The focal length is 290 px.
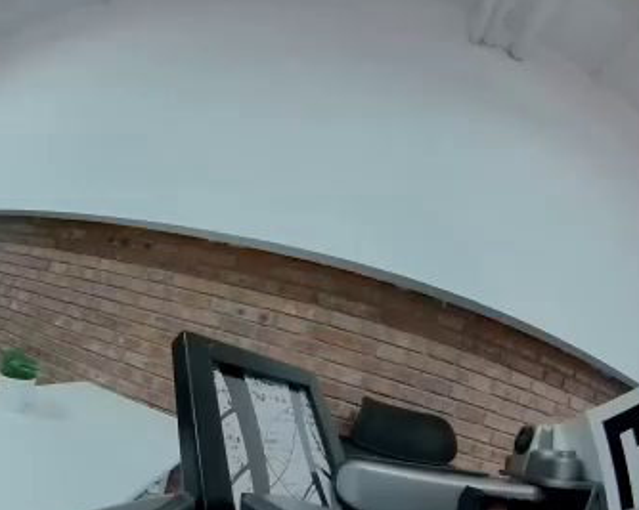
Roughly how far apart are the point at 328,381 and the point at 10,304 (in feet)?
5.097

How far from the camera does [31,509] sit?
16.3 cm

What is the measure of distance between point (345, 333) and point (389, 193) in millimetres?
477

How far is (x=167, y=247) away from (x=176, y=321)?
307mm

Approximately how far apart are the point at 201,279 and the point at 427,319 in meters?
0.821

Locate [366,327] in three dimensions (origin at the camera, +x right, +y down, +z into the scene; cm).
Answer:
(16.7, 24.1, 101.3)

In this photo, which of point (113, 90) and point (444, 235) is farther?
point (113, 90)

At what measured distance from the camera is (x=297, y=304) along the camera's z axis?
3.327 feet

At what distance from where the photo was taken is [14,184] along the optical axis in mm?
975

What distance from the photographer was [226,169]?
1013 millimetres

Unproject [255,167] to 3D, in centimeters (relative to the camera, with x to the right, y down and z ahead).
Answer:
(-20.5, -30.9, 101.8)

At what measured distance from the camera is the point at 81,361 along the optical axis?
845 millimetres

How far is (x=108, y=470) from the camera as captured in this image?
355 millimetres

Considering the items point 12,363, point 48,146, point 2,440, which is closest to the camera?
point 2,440

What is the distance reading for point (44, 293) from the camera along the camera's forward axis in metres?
0.929

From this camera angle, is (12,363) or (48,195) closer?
(12,363)

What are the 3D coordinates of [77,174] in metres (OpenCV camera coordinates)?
(-0.976, -0.429, 0.995)

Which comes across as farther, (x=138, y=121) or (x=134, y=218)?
(x=138, y=121)

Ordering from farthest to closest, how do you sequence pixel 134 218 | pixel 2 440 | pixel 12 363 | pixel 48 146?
1. pixel 48 146
2. pixel 134 218
3. pixel 12 363
4. pixel 2 440

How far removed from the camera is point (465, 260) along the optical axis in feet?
3.187

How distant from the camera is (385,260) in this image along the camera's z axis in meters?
0.949

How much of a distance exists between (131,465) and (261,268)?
769 mm

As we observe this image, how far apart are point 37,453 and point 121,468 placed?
190mm
